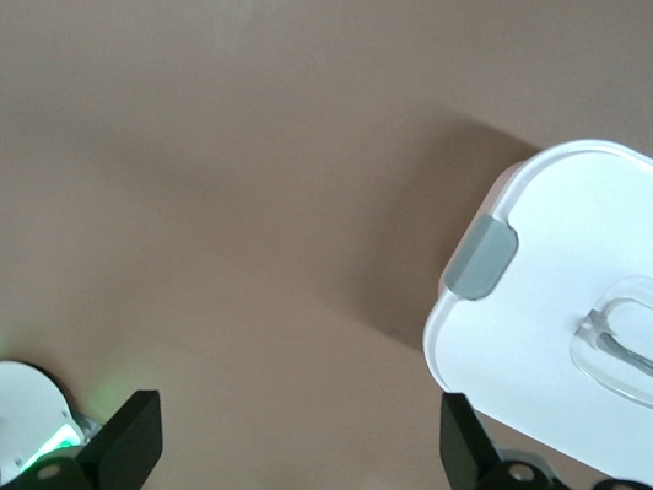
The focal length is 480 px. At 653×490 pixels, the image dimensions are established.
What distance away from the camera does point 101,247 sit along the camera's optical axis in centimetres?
57.4

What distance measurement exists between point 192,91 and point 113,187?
14.8cm

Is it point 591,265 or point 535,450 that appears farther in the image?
point 535,450

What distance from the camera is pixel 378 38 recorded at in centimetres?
47.4

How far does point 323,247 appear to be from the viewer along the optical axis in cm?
54.0

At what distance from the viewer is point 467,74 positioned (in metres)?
0.47

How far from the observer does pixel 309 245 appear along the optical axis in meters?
0.54

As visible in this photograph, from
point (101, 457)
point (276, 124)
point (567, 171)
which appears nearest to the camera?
point (101, 457)

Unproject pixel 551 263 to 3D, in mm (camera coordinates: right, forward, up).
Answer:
(172, 360, -14)

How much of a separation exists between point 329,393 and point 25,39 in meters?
0.53

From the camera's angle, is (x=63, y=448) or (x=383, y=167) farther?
(x=63, y=448)

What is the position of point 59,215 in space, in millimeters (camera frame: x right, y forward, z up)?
(-320, 569, 36)

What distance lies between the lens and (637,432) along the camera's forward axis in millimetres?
392

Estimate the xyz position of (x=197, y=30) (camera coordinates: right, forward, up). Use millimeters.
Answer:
(-135, 493, 225)

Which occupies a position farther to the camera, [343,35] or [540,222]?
[343,35]

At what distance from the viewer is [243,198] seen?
0.54 meters

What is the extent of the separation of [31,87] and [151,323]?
0.999ft

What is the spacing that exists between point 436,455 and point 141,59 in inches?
22.75

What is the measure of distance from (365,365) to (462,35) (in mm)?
379

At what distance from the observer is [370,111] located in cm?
49.4

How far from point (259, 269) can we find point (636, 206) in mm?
376

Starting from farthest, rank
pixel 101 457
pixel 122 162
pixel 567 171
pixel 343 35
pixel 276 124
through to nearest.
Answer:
1. pixel 122 162
2. pixel 276 124
3. pixel 343 35
4. pixel 567 171
5. pixel 101 457

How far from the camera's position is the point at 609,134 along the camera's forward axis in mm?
471
